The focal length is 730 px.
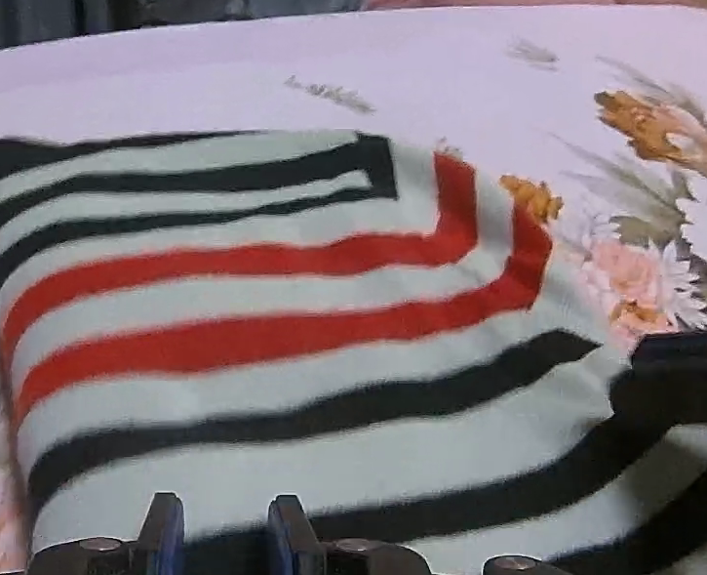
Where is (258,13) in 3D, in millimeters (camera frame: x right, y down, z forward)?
(-188, -595, 1499)

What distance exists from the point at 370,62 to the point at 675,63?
0.341 meters

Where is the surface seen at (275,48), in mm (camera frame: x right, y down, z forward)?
(-53, -177, 520)

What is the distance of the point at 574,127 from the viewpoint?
50.2 cm

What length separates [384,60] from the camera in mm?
532

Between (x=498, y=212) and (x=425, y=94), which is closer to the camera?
(x=498, y=212)

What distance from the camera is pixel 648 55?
66.0cm

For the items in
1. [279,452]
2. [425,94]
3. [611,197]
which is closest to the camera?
[279,452]

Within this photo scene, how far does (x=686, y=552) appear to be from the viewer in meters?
0.181

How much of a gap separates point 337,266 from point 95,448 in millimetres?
121

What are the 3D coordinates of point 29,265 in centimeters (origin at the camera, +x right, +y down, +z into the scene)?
(-11.5, -0.9, 24.5)

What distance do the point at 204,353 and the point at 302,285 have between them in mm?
52

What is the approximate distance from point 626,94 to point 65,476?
0.544 metres

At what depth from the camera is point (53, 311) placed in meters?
0.222

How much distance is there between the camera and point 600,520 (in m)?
0.187

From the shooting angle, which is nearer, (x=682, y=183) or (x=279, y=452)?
(x=279, y=452)

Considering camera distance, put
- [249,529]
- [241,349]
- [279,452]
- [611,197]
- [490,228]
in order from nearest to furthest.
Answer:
[249,529] → [279,452] → [241,349] → [490,228] → [611,197]

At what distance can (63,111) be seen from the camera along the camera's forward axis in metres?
0.409

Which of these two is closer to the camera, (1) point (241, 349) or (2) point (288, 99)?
(1) point (241, 349)

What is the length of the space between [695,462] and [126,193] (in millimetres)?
233

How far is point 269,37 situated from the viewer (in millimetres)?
534

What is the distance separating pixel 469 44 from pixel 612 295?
311 mm

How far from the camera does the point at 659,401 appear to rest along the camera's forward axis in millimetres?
202
